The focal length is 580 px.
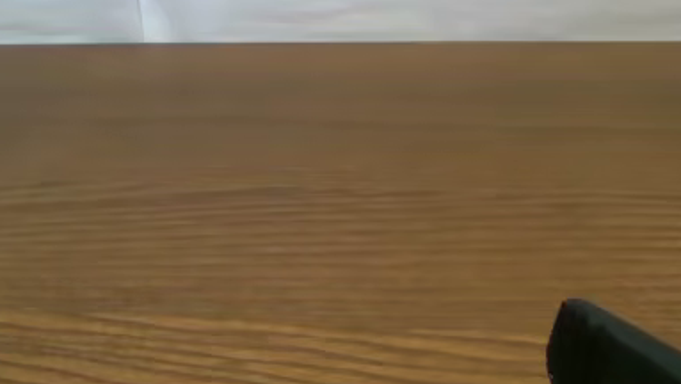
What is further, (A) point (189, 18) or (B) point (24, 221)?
(A) point (189, 18)

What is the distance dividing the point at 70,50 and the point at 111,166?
25.2 cm

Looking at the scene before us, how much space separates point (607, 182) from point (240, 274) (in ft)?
0.868

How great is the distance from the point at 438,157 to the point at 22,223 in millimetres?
306

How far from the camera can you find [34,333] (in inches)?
12.07

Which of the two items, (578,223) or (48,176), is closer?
(578,223)

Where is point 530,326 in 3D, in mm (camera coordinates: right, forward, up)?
(98, 327, -70)

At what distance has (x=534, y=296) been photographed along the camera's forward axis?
34.4 cm

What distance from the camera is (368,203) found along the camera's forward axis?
1.341 ft

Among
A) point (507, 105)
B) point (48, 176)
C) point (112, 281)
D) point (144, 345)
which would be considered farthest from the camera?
point (507, 105)

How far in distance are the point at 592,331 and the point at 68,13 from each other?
2.133ft

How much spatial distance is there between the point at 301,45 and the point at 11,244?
36.7 cm

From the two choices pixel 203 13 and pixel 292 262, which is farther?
pixel 203 13

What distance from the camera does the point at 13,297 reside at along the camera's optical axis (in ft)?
1.071

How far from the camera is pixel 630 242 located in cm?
38.2

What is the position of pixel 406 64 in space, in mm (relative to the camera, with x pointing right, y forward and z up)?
(63, 582, 126)

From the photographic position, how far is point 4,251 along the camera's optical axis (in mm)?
357

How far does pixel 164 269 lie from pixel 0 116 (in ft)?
0.894

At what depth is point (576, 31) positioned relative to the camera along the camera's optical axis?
2.033ft

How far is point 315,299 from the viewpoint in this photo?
1.105 ft

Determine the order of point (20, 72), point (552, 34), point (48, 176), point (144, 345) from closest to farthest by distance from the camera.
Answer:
point (144, 345) < point (48, 176) < point (20, 72) < point (552, 34)

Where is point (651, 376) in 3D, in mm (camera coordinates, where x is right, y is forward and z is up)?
(40, 82, -23)

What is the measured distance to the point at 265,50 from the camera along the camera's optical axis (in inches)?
23.98
